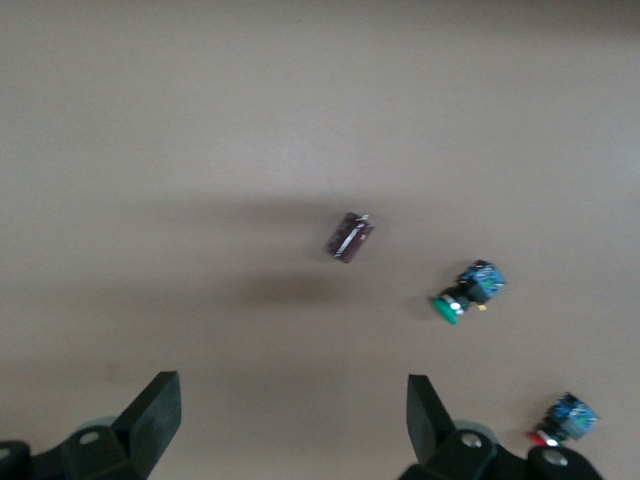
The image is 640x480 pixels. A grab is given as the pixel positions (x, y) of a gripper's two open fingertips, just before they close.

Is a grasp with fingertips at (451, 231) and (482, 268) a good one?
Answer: No

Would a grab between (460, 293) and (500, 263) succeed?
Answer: No

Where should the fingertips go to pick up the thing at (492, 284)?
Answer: [[452, 272], [480, 311]]

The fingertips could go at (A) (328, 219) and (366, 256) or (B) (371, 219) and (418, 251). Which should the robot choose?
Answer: A

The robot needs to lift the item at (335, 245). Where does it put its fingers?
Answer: [[330, 223], [366, 249]]

